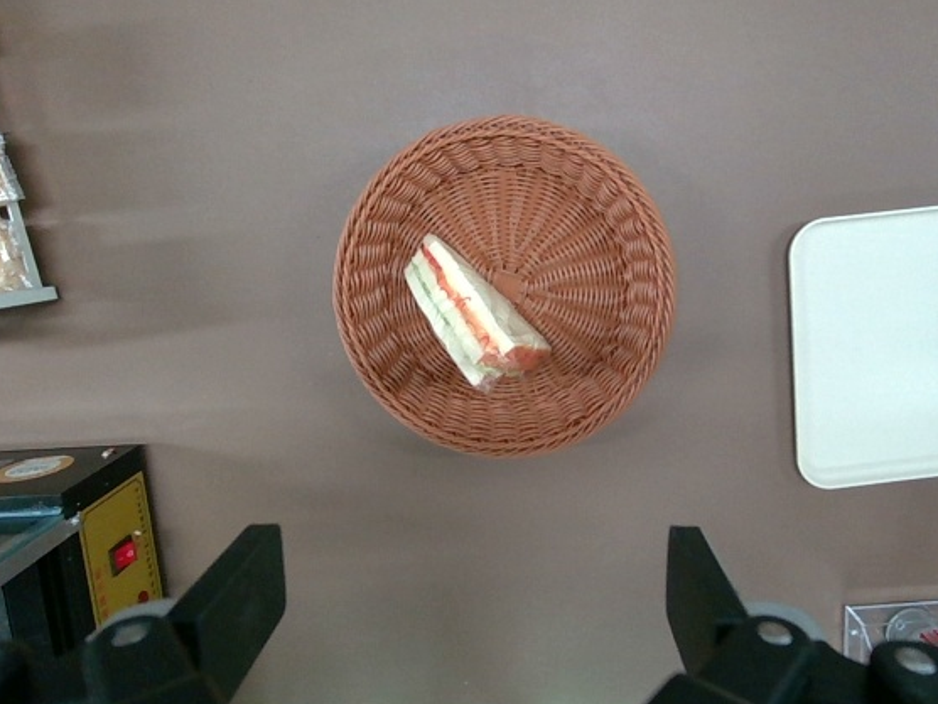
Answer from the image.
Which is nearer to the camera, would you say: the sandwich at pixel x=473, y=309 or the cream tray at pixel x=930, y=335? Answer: the sandwich
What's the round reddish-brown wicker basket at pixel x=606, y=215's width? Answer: roughly 29.2 cm
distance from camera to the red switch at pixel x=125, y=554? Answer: roughly 60.3 cm
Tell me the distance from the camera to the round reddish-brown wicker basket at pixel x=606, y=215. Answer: roughly 58.6 cm
